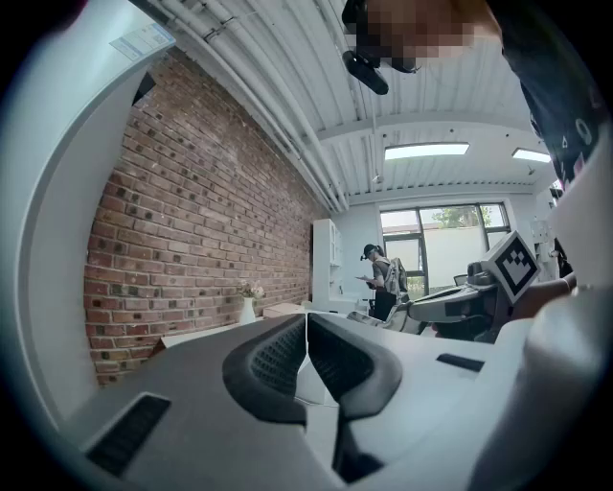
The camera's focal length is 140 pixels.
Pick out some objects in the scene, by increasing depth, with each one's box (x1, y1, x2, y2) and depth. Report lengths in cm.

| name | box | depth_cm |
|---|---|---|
| white vase | [239, 297, 256, 325] | 85.7 |
| cardboard box | [263, 303, 305, 318] | 120.7 |
| gray backpack | [384, 258, 407, 301] | 149.8 |
| white cabinet | [312, 219, 358, 314] | 199.2 |

